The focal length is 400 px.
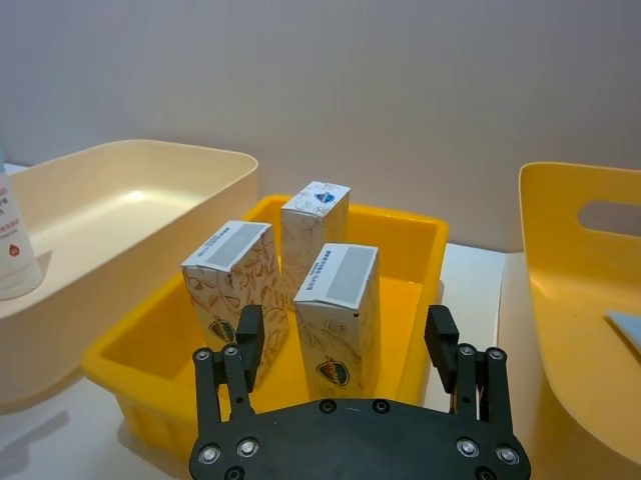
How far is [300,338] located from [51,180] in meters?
0.42

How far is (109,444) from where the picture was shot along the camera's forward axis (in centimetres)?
24.5

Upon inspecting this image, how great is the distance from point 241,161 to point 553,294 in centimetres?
37.1

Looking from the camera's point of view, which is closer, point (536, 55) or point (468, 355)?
point (468, 355)

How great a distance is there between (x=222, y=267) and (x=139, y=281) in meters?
0.13

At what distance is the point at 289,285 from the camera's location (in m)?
0.33

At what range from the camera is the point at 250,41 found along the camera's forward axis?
43.1 centimetres

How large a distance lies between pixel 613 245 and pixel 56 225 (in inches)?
23.91

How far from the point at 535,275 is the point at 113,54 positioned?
1.872ft

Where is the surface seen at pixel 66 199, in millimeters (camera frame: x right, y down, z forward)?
(-323, -51, 493)

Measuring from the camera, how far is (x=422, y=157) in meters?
0.42

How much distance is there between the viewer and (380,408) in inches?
4.78

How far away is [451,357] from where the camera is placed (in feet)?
0.48

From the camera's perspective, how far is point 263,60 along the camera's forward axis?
437 mm

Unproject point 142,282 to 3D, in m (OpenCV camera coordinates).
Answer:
(-0.147, 0.035, 0.321)

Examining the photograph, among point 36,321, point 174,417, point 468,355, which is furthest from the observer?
point 36,321

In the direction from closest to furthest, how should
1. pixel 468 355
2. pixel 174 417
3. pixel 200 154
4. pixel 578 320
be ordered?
1. pixel 468 355
2. pixel 174 417
3. pixel 578 320
4. pixel 200 154

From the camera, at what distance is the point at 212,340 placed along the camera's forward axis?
26.3 centimetres

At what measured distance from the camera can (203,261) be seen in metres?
0.24

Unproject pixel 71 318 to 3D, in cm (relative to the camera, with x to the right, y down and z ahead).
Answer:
(-17.3, 5.4, 26.9)

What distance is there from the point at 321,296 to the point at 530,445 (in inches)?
4.48

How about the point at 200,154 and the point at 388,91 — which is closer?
the point at 388,91

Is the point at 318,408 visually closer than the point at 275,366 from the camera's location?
Yes
